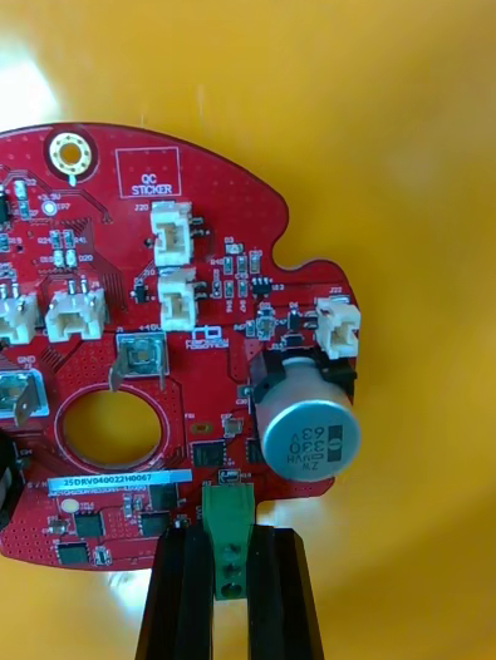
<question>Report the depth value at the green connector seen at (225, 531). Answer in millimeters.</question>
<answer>about 97 millimeters</answer>
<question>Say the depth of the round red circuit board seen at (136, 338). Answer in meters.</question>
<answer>about 0.087 meters</answer>
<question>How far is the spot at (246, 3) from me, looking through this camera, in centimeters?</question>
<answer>about 7.9 centimeters</answer>
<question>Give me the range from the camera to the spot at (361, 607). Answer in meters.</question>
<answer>about 0.126 meters</answer>
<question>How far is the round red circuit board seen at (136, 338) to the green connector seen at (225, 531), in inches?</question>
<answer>about 1.7 inches</answer>
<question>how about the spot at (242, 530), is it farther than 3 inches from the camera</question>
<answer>yep</answer>
